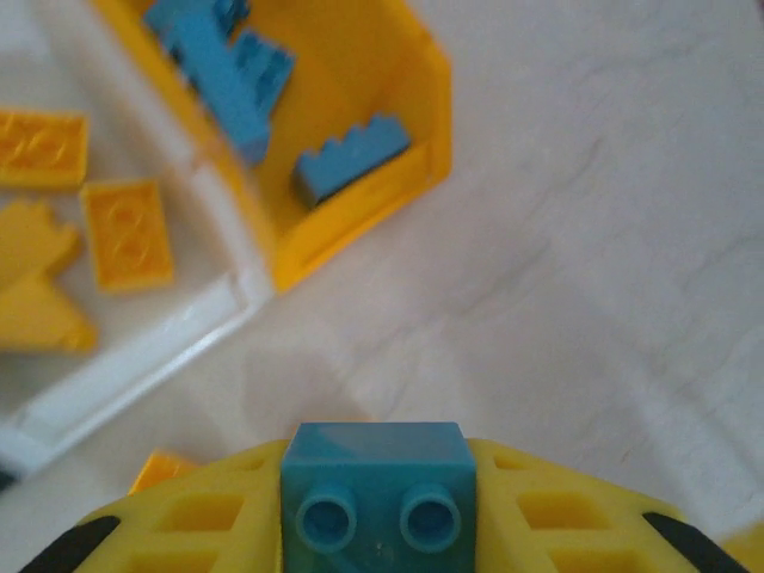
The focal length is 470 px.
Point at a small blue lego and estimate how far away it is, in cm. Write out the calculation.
Location: (343, 161)
Endpoints: (299, 185), (400, 124)
Size in the image = sqrt((400 - 299)^2 + (185 - 124)^2) = 118 px
Physical size: about 6.5 cm
Distance = focal length * physical size / size in the image = 470 * 6.5 / 118 = 25.9 cm
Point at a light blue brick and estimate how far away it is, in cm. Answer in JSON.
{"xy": [195, 41], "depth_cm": 20.2}
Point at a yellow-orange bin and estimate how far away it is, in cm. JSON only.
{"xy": [370, 60], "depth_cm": 24.3}
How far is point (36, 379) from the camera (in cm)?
20.9
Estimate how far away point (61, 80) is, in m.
0.233
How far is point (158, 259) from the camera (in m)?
0.215
